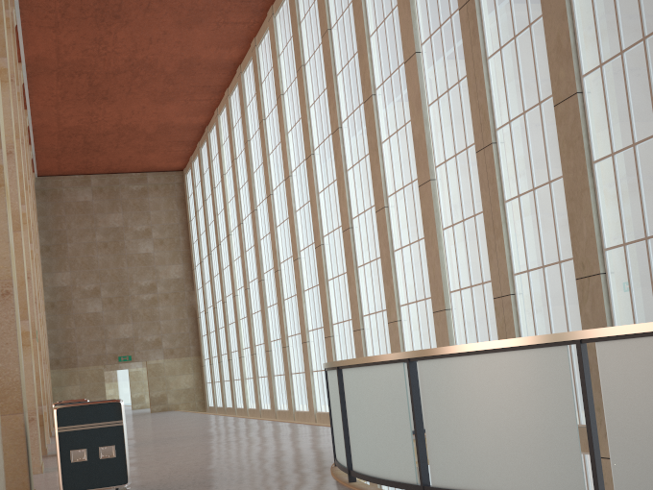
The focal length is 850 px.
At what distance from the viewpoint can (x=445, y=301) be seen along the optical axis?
22705 mm

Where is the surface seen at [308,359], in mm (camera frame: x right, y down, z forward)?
(-730, 4737, 34860)

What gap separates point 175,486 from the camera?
13.6 metres

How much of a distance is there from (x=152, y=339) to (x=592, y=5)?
157 ft

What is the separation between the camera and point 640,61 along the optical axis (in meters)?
15.4

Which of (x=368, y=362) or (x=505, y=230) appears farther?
(x=505, y=230)

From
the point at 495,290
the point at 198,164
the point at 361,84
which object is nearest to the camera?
the point at 495,290

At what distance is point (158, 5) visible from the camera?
35680 millimetres

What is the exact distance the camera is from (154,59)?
4119 centimetres

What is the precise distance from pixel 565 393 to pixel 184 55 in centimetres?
3589

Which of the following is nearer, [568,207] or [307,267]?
[568,207]

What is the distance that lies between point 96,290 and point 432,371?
5265 cm

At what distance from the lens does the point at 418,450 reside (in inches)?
384

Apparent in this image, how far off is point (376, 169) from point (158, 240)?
37.1 m

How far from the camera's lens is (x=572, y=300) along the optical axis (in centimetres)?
1752

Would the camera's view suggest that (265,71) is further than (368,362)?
Yes

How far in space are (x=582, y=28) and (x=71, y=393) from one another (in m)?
48.5

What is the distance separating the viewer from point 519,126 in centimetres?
1919

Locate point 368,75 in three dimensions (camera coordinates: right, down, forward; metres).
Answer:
(1.27, -5.21, 27.03)

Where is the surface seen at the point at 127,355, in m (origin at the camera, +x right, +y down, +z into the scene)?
(-14.10, 7.75, 59.03)

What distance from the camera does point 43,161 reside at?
55880mm

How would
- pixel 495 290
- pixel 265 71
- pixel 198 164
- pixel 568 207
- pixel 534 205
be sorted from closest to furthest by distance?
pixel 568 207, pixel 534 205, pixel 495 290, pixel 265 71, pixel 198 164

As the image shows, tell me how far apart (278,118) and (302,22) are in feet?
17.1
